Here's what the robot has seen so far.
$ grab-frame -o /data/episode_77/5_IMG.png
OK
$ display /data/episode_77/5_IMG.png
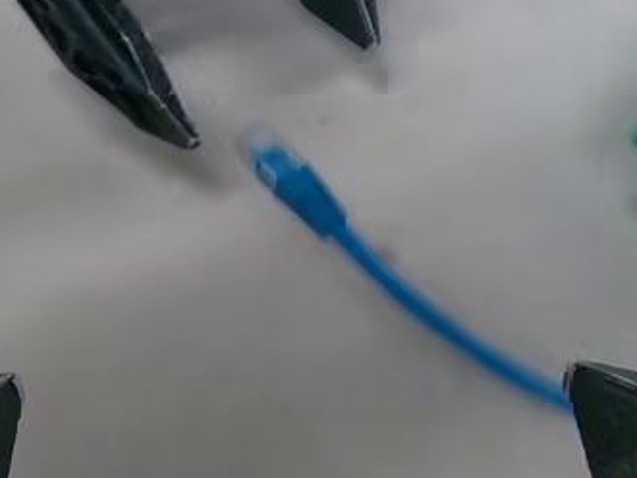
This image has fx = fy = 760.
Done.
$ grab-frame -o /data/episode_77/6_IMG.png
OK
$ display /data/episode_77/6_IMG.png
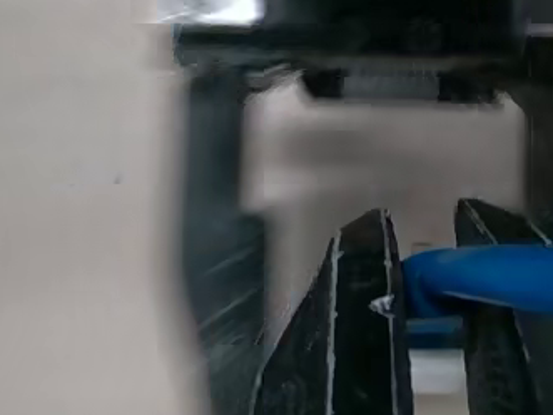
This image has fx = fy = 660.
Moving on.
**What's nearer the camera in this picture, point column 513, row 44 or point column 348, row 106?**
Point column 513, row 44.

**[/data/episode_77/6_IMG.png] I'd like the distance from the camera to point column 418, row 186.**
0.133 m.

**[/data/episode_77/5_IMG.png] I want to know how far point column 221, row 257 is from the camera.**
0.199 m.

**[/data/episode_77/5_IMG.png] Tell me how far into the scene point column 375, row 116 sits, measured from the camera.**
0.242 m.

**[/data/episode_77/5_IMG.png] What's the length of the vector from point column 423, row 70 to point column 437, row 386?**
0.118 m.

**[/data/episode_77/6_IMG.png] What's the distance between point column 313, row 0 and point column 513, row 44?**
0.032 m.

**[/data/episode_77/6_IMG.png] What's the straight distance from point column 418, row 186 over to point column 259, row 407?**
0.078 m.

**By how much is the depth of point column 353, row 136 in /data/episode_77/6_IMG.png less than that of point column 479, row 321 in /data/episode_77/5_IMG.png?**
0.062 m.

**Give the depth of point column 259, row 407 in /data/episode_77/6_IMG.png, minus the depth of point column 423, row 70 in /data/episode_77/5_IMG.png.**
-0.195 m.

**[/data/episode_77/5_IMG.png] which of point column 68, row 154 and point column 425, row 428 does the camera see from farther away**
Point column 68, row 154.

